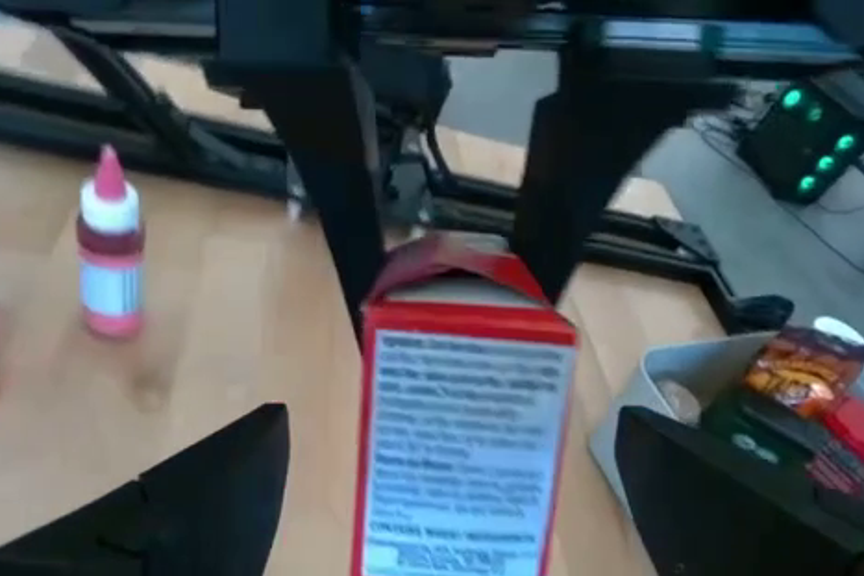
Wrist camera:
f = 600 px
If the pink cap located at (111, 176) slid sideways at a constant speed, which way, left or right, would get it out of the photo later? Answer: Right.
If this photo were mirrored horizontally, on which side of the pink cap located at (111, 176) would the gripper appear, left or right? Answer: Left.
